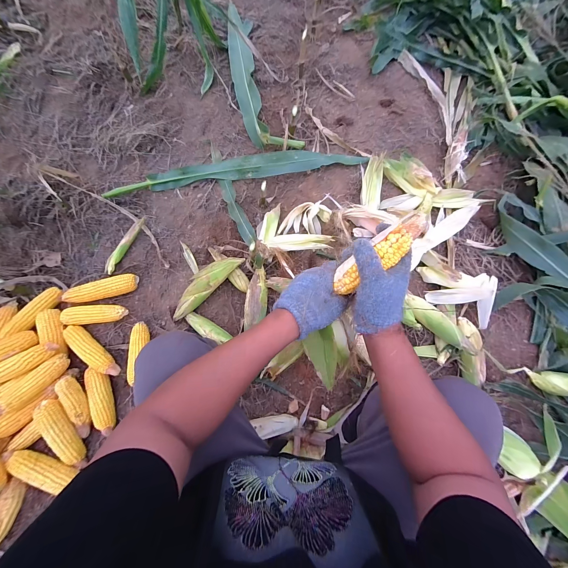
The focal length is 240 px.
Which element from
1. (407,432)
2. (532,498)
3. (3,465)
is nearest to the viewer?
(407,432)

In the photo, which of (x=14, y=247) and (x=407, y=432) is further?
(x=14, y=247)

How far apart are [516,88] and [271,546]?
173.1 centimetres

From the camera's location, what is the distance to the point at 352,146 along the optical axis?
3.481 ft

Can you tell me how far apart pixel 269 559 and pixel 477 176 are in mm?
1388

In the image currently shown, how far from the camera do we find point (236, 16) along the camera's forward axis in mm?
1165

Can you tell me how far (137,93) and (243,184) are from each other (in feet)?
2.113

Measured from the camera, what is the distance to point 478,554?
0.686ft

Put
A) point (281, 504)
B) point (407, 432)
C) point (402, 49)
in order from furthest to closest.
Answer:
1. point (402, 49)
2. point (407, 432)
3. point (281, 504)

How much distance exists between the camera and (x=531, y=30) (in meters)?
1.131

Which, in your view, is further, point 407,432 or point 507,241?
point 507,241

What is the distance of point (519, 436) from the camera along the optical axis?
0.735 meters

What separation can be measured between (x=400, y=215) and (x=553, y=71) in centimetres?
101.8

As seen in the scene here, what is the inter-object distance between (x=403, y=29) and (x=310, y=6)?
0.491 metres

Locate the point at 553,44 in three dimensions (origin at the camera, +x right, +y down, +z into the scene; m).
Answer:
(1.230, -1.093, 1.106)

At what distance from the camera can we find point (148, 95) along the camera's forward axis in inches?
41.43

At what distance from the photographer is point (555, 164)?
0.871 meters

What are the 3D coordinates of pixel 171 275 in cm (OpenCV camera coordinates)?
(-38.9, -3.0, 83.7)

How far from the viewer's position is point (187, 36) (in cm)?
111.9

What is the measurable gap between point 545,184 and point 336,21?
1229 mm

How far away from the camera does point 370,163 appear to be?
2.938 feet

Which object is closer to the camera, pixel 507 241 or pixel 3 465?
pixel 3 465

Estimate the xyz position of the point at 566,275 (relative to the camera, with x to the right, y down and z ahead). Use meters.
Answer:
(0.946, -0.027, 0.811)
